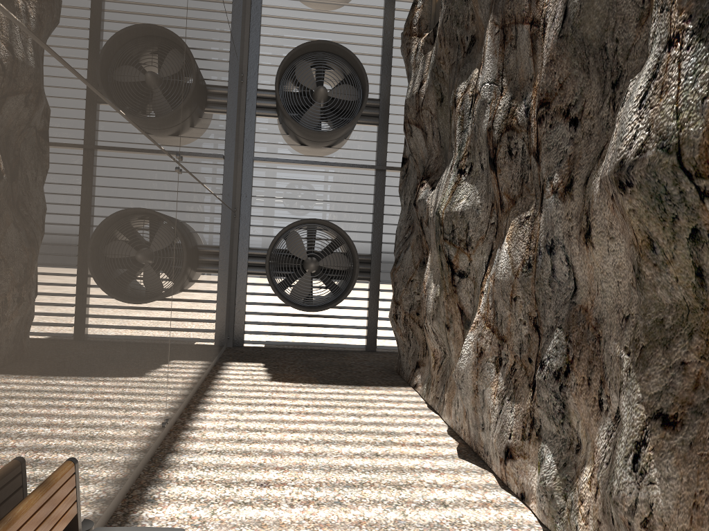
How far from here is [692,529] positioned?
2665mm

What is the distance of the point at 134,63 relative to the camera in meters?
3.84

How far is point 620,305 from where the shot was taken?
351cm

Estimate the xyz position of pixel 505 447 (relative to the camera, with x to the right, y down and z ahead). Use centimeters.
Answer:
(119, 144, 485)

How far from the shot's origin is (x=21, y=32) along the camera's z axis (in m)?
2.25

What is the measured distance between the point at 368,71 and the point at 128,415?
9416mm

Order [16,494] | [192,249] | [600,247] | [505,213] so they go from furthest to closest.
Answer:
1. [192,249]
2. [505,213]
3. [600,247]
4. [16,494]

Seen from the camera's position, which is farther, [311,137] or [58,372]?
[311,137]

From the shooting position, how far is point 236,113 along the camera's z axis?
10.7 meters

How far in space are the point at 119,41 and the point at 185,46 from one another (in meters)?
2.17

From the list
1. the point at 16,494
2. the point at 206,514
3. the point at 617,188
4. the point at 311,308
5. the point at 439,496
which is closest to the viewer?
the point at 16,494

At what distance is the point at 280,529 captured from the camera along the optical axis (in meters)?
3.92

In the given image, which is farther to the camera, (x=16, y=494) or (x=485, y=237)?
(x=485, y=237)

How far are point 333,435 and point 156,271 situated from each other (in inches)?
97.2

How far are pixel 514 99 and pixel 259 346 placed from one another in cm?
791

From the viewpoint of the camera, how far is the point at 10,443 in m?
2.35

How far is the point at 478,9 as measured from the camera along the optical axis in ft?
21.2

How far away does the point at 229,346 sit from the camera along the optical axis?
11577 millimetres

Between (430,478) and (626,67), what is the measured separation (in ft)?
11.1

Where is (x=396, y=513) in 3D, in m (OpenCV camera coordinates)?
(0.29, 1.72, 4.26)

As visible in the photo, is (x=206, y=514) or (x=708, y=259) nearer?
(x=708, y=259)

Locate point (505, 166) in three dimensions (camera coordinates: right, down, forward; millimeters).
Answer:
(1314, -863, 5335)

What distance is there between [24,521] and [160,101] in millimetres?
3294
